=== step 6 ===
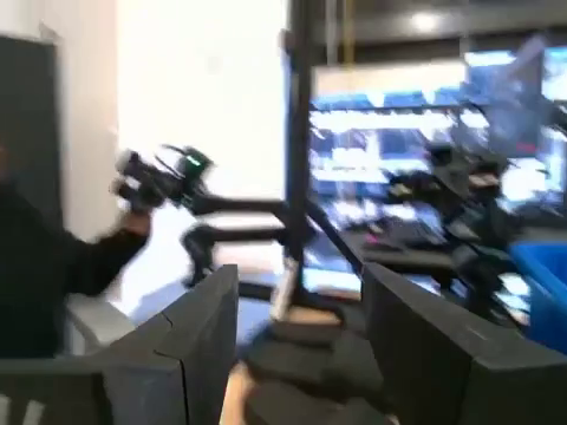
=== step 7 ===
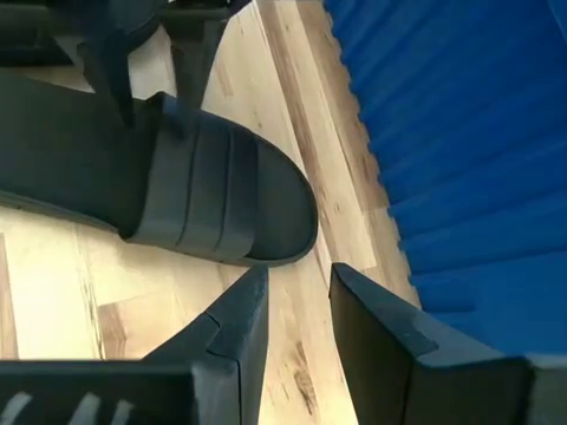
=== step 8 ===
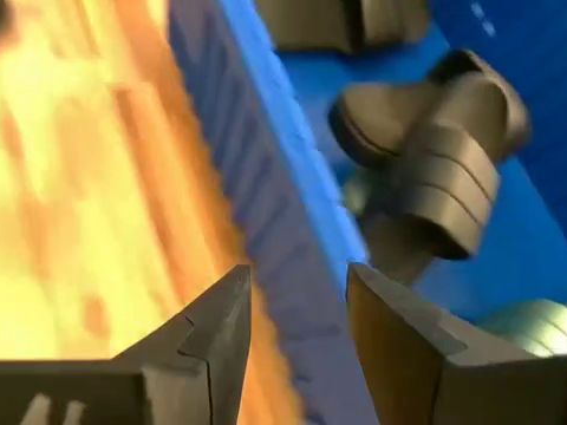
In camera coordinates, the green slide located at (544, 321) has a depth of 0.32 m.
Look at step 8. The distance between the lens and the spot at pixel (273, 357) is 0.34 m.
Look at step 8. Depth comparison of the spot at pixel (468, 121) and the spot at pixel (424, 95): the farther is the spot at pixel (424, 95).
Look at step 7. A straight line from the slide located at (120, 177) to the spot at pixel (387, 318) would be 0.20 m long.
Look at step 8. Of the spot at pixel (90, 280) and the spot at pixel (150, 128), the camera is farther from the spot at pixel (150, 128).
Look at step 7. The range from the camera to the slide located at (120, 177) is 0.23 m.
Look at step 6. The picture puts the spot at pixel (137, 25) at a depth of 2.64 m.
